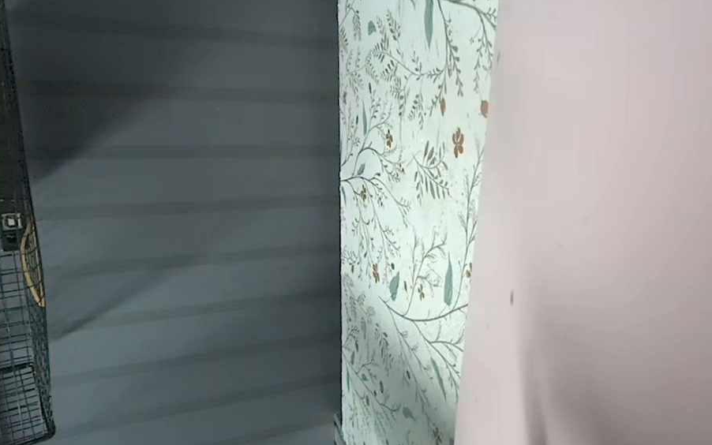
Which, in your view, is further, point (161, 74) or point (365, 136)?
point (161, 74)

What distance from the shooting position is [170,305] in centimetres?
64.9

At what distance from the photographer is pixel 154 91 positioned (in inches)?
23.58

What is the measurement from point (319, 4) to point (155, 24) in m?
0.165

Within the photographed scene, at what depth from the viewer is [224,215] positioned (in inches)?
25.30

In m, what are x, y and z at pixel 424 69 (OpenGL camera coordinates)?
(0.051, 0.101, -0.377)

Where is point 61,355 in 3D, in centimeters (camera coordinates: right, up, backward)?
(-29.4, -13.1, -63.2)

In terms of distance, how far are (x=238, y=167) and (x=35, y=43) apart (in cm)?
19.9

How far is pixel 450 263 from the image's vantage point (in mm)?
356

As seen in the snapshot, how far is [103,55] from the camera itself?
0.581m

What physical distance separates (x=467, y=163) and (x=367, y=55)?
0.211 m

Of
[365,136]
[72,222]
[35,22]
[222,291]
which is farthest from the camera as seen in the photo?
[222,291]

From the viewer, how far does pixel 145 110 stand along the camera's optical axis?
0.601 meters

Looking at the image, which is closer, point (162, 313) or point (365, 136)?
point (365, 136)

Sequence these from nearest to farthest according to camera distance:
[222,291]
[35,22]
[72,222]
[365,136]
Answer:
[365,136] → [35,22] → [72,222] → [222,291]

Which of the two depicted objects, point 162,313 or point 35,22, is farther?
point 162,313

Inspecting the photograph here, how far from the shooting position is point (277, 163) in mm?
645

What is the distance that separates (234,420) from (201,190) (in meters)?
0.270

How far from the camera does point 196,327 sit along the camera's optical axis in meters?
0.663

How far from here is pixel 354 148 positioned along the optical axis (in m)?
0.556

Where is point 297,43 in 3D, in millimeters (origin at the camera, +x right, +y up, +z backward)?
(-57, 186, -623)

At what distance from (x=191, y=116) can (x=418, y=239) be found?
1.038 feet

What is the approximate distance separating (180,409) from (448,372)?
418 millimetres
